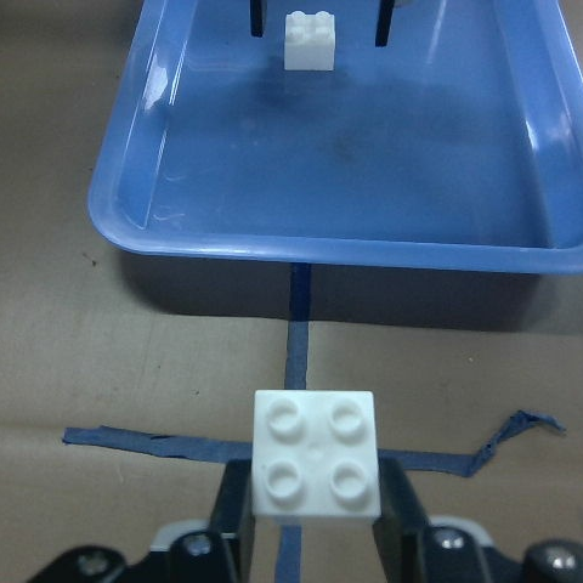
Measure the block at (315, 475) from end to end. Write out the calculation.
Real size ~ 3.2 cm
Endpoints: (315, 391), (315, 521)
Size in pixels = 521 - 391 = 130 px
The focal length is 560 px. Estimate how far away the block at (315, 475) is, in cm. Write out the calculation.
Distance from the camera = focal length * real size / size in pixels = 560 * 3.2 / 130 = 13.8 cm
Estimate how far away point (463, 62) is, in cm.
37.4
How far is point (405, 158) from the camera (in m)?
0.332
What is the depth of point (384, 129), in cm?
34.5
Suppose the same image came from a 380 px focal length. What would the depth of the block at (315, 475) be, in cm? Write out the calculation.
Distance from the camera = focal length * real size / size in pixels = 380 * 3.2 / 130 = 9.4 cm
